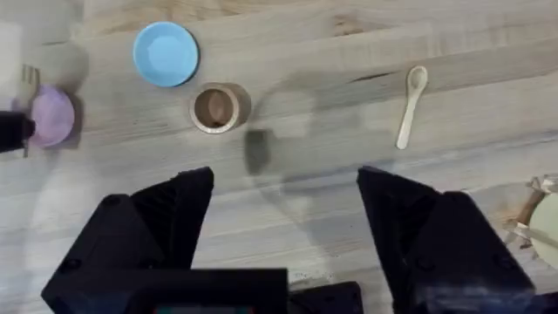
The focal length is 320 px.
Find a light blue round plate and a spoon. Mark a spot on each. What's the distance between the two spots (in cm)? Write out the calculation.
Light blue round plate: pixel (166, 46), depth ≈ 40.1 cm
Spoon: pixel (417, 77), depth ≈ 41.8 cm
Offset in the image plane ≈ 32.5 cm
Depth offset = 41.8 - 40.1 = 1.7 cm
Total distance = sqrt(offset in the image plane^2 + depth offset^2) = sqrt(32.5^2 + 1.7^2) = 32.5 cm
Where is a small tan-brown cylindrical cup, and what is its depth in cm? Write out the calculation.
Position in the image: (221, 103)
Edge pixels: (220, 83), (220, 133)
Size in the image = 133 - 83 = 50 px
Actual size ≈ 5.6 cm
Depth = focal length * actual size / size in the image = 320 * 5.6 / 50 = 35.8 cm
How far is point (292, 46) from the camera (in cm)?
41.1
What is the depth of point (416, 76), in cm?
41.8
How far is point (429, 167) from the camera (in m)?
0.44
